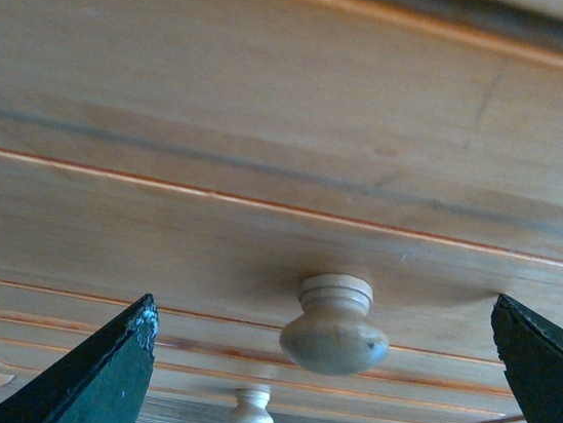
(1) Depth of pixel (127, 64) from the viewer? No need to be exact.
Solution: The camera is 54 mm from pixel (127, 64).
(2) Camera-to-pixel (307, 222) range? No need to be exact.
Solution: 80 mm.
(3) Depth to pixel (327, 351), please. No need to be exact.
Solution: Maybe 89 mm.
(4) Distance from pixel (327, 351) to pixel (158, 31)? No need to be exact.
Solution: 70 mm
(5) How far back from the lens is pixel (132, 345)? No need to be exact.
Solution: Its depth is about 81 mm.
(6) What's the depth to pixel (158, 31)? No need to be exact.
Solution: 50 mm or so.
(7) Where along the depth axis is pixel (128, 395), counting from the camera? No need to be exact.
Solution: The camera is 82 mm from pixel (128, 395).
